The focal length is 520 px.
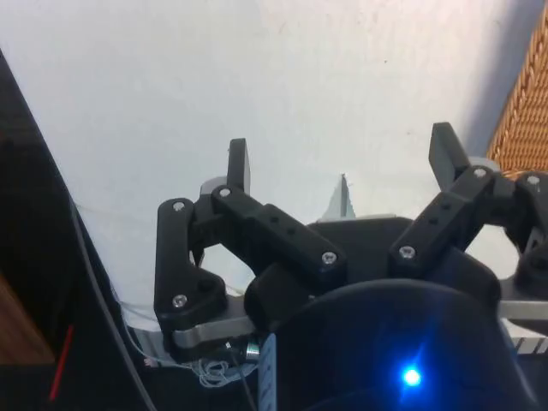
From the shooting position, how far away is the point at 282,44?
570 millimetres

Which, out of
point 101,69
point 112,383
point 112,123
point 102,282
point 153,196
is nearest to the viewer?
point 101,69

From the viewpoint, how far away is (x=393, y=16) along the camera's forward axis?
1.800ft

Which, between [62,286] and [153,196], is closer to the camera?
[153,196]

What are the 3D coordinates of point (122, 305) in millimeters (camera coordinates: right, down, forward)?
(-272, 160, 925)

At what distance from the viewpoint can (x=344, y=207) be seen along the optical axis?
0.739m

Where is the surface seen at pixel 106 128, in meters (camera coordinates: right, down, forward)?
(-0.210, -0.107, 0.649)

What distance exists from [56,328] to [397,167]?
908 mm

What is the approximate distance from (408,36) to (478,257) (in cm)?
40.9

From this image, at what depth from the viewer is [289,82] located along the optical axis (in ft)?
1.980

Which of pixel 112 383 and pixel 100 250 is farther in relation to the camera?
pixel 112 383

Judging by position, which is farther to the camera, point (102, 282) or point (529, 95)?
point (102, 282)

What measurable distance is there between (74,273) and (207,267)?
0.565 metres

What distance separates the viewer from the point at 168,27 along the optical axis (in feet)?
1.821

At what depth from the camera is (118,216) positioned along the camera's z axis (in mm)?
761

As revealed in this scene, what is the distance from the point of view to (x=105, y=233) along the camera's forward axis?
789 mm

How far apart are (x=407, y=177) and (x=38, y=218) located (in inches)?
36.50

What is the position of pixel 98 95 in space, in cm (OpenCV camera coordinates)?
(-20.7, -14.0, 61.5)

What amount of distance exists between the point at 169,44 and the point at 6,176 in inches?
34.27

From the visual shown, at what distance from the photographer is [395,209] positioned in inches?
29.64

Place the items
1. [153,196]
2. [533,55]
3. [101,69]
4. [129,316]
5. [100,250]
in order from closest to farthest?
[533,55] < [101,69] < [153,196] < [100,250] < [129,316]

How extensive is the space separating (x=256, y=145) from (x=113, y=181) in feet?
0.673

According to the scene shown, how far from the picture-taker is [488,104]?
62.7 centimetres
